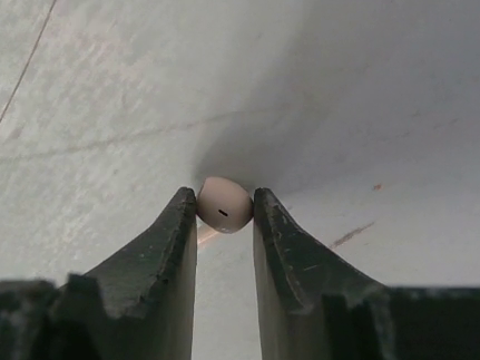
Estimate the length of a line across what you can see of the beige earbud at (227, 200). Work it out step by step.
True size ≈ 1.6 cm
Edges: (213, 228), (236, 183)
Apparent size = √((236 − 213)² + (228 − 183)²) = 51 px
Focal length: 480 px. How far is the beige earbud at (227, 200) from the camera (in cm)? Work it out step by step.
Depth = focal length × true size / apparent size = 480 × 1.6 / 51 = 15.1 cm
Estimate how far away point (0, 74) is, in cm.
13.5
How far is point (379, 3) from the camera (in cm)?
11.2
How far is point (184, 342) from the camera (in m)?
0.120
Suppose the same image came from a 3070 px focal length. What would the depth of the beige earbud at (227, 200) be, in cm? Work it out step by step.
Depth = focal length × true size / apparent size = 3070 × 1.6 / 51 = 96.3 cm
